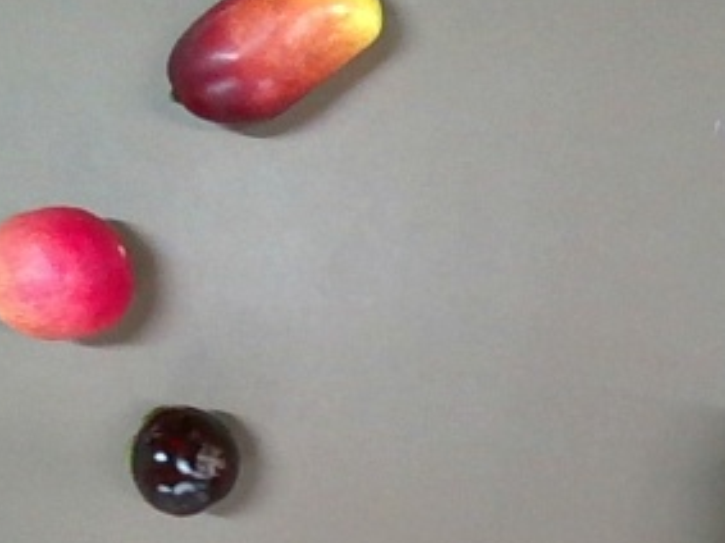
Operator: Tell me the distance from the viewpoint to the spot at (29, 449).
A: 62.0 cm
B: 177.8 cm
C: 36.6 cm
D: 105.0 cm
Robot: A
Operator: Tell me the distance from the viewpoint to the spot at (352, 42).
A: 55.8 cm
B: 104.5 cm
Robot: A
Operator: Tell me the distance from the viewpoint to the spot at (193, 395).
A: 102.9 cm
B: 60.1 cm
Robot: B
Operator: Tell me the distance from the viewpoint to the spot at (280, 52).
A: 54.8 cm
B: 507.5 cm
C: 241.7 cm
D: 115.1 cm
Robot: A
